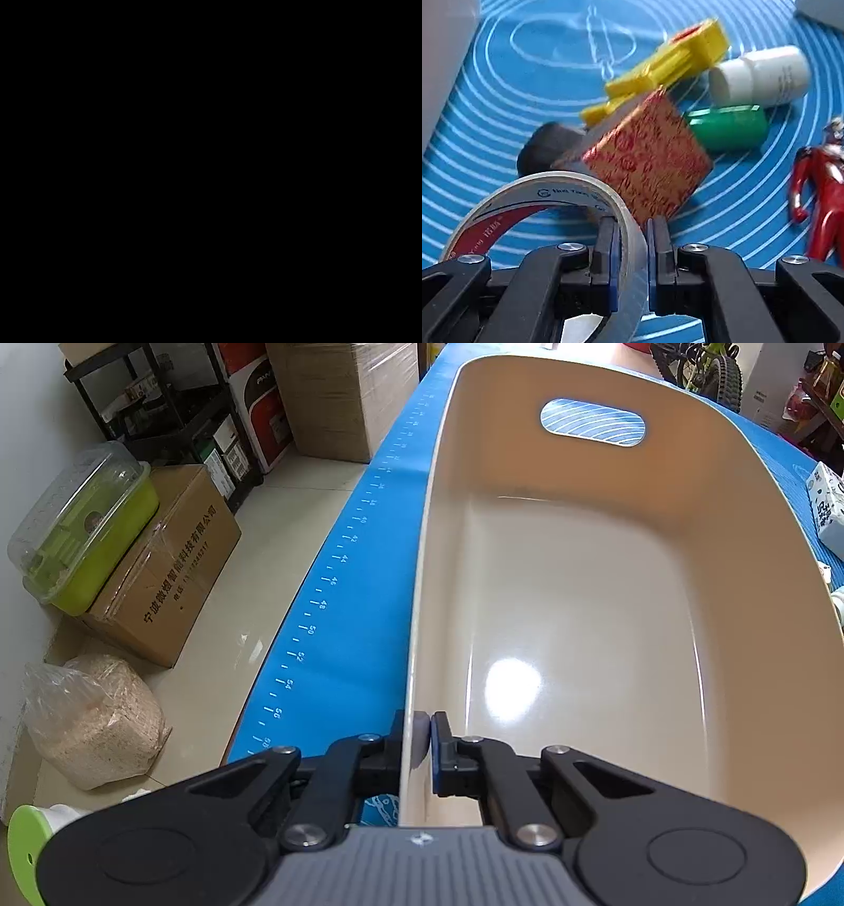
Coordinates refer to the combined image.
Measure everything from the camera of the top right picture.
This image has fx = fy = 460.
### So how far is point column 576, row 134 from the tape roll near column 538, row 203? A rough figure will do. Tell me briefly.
Best guess: 10 centimetres.

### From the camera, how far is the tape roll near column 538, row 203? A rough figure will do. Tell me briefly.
Somewhere near 16 centimetres.

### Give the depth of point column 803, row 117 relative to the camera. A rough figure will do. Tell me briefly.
30 centimetres or so.

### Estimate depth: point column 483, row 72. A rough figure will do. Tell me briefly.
Approximately 31 centimetres.

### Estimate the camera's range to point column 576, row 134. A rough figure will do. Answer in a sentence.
It's 25 centimetres away.

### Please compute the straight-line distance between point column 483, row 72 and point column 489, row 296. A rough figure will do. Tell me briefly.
About 25 centimetres apart.

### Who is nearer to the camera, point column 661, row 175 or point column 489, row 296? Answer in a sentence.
It looks like point column 489, row 296 is nearer.

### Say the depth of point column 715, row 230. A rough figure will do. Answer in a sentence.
Its depth is about 25 centimetres.

